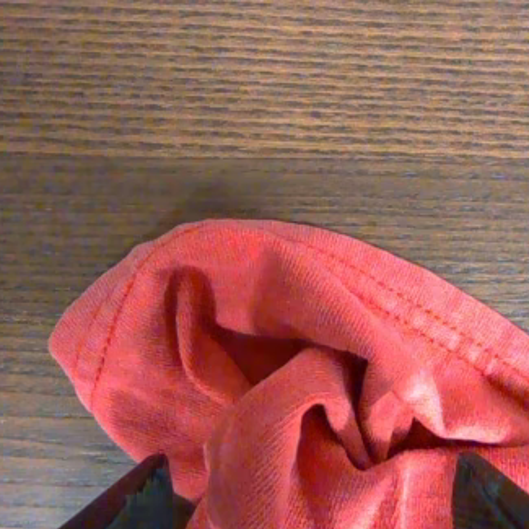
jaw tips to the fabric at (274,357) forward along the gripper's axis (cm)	3.5
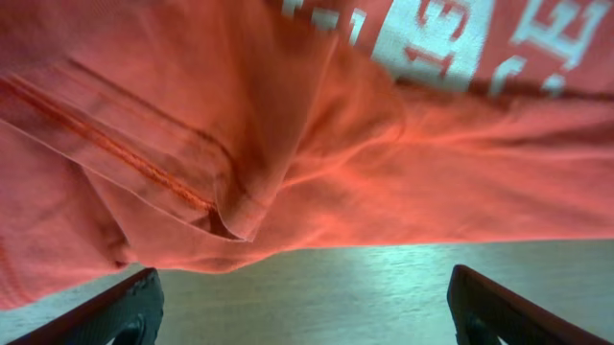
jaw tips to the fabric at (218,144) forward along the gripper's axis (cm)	6.9
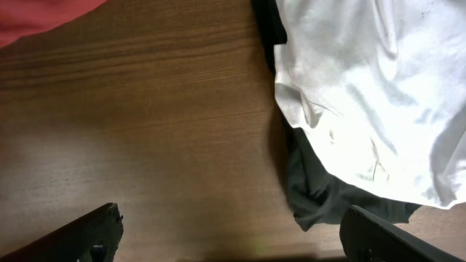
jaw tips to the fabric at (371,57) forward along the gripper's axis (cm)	12.9
